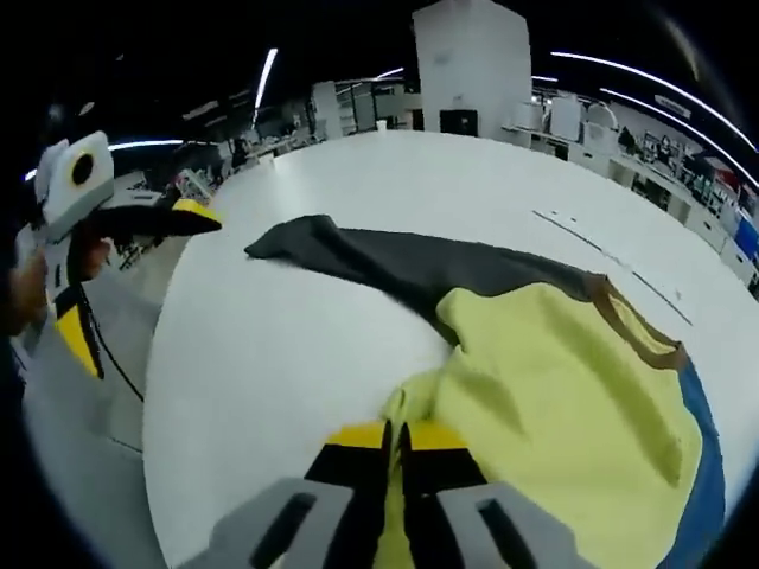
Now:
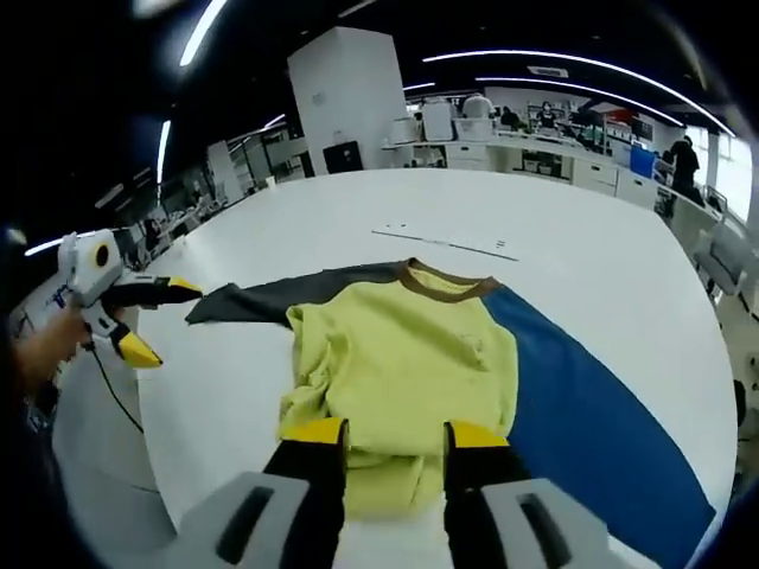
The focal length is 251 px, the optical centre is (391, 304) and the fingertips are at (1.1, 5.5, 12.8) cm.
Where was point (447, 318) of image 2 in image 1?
[653, 389]
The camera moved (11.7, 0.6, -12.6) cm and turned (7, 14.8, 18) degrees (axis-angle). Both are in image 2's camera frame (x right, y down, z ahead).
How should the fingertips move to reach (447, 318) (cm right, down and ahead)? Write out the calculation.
Same point in image 1: (653, 389)
Lens distortion: too large to triangulate
Depth by eye ≈ 26.2 cm
Right of the camera ≈ 6.0 cm
Down from the camera ≈ 1.4 cm
Offset = (right, down, depth) − fingertips = (6.0, 1.4, 26.2) − (1.1, 5.5, 12.8) = (4.9, -4.1, 13.4) cm
If I closed now, would that point be between the fingertips? no
